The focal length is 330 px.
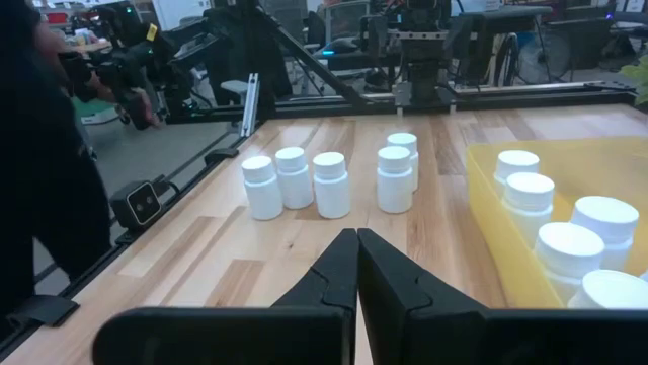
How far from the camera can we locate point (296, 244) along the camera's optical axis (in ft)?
1.167

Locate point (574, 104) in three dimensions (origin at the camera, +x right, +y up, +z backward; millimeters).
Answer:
(492, 158, -646)

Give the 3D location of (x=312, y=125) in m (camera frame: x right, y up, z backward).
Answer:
(-0.032, 0.127, -0.708)

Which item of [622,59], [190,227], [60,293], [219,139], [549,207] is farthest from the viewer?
[622,59]

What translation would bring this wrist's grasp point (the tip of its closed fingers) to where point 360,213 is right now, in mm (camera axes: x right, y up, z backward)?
(30, -16, -286)

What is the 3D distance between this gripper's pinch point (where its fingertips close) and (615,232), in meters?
0.222

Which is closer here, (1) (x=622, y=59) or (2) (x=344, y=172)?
(2) (x=344, y=172)

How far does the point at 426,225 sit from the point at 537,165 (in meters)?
0.121

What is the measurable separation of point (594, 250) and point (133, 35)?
850mm

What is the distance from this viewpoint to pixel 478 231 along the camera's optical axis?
0.342m

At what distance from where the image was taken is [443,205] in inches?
15.42

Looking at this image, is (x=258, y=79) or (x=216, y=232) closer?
(x=216, y=232)

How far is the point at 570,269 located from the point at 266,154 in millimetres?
480

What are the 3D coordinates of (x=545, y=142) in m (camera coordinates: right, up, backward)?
(0.239, 0.046, -0.357)

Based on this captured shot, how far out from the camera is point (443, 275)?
0.295m

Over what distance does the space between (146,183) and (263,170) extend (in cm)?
16.0

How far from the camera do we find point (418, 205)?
398 millimetres

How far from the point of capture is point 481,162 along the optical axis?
36.3 centimetres

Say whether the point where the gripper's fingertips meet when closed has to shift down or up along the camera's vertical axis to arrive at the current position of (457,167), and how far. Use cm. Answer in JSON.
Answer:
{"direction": "up", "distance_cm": 4.2}

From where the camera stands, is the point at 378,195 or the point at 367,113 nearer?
the point at 378,195

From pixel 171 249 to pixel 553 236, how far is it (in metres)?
0.363

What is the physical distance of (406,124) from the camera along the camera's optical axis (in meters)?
0.652

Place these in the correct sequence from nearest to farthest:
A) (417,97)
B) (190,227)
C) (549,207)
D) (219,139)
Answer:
(549,207) < (190,227) < (417,97) < (219,139)

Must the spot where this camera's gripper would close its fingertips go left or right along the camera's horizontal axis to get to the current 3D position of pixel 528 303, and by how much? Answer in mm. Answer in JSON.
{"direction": "right", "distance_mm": 130}

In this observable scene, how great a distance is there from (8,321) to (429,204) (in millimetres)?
435

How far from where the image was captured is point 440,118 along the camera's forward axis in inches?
25.97

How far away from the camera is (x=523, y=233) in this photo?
0.277 m
